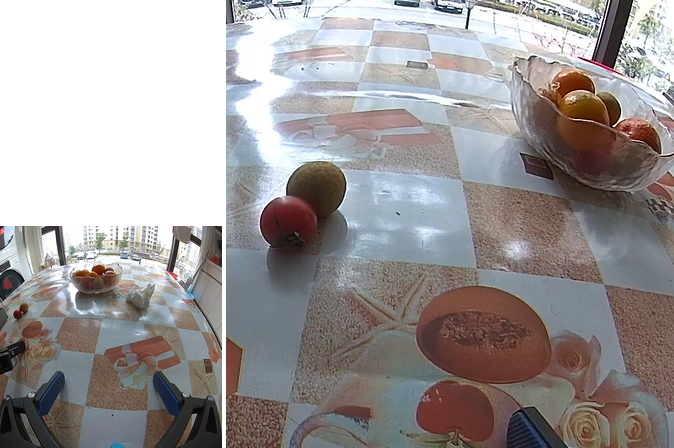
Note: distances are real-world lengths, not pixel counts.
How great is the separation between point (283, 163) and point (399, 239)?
0.083m

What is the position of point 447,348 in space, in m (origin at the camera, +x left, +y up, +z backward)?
(0.000, -0.044, -0.128)

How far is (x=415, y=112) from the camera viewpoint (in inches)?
10.20

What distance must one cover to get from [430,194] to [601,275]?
0.094 meters

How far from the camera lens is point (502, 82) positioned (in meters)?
0.349

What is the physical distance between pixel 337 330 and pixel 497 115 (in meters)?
0.217

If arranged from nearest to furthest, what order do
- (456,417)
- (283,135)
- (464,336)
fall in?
(456,417)
(464,336)
(283,135)

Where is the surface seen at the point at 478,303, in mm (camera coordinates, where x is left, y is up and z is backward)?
(-12, -31, -146)

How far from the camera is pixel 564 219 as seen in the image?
20.3cm

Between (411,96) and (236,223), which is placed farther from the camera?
(411,96)

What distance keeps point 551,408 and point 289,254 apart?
118mm

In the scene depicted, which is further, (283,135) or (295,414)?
(283,135)

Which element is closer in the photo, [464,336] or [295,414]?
[295,414]

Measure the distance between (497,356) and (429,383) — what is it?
0.093 feet

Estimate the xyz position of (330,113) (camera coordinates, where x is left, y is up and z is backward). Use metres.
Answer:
(0.076, 0.077, -0.238)

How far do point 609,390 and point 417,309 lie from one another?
85 millimetres

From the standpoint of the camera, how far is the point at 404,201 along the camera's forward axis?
18.2cm

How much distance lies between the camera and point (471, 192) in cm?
19.9

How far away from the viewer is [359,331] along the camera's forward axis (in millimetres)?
124

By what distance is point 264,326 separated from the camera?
4.58 inches

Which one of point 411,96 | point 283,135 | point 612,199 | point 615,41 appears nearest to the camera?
point 283,135

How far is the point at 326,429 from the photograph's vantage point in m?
0.096

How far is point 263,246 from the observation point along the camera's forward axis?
0.143m
